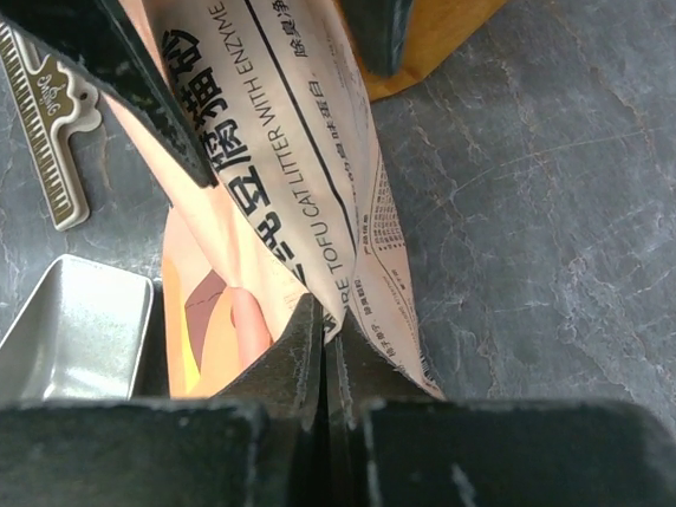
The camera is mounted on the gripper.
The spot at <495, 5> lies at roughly 276 millimeters from the camera.
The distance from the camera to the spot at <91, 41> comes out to 83 millimeters.
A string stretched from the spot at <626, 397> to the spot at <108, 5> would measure 283 millimeters.
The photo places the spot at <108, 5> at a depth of 81 millimeters.
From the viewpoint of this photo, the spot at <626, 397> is 262 millimeters away.
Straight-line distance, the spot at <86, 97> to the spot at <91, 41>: 248 millimeters.
